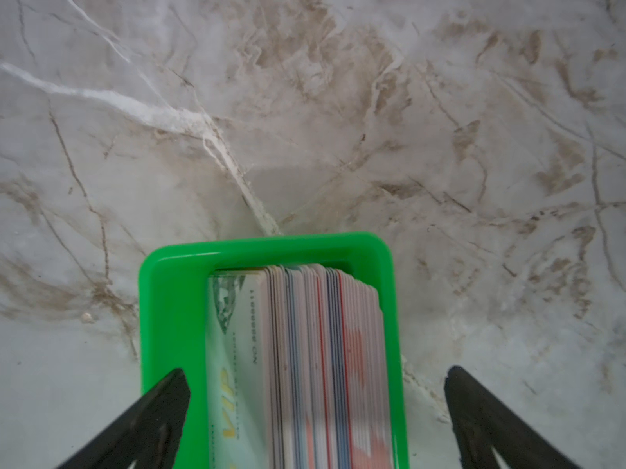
> I'd like to know which is nearer the camera: the cards at (x=313, y=365) or the spot at (x=261, y=209). Return JSON.
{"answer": "cards at (x=313, y=365)"}
> Report the depth value at the spot at (x=445, y=16). Give it in mm. Return JSON.
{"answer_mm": 143}
> The cards at (x=313, y=365) to the spot at (x=261, y=209), how far (mm)? Return JSON.
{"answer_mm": 77}
